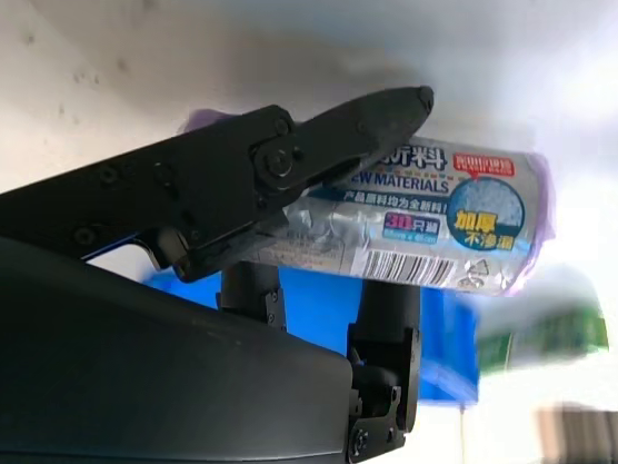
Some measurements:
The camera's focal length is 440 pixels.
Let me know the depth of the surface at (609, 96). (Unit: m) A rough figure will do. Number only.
0.14

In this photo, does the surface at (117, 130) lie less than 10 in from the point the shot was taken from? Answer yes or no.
yes

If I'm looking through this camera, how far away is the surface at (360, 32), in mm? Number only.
129

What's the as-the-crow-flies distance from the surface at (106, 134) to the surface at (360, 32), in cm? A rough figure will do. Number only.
11

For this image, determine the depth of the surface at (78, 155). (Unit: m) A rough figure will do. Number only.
0.19

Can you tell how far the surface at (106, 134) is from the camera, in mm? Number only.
178

